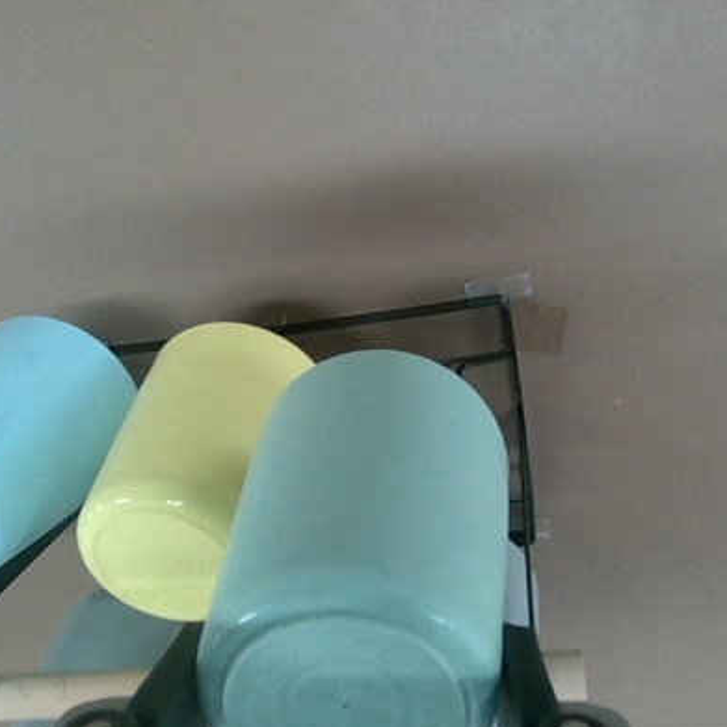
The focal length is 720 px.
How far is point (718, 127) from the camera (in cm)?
29.6
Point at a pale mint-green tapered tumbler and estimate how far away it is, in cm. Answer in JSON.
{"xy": [350, 655], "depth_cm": 12.2}
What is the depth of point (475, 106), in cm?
30.2
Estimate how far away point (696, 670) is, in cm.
40.8
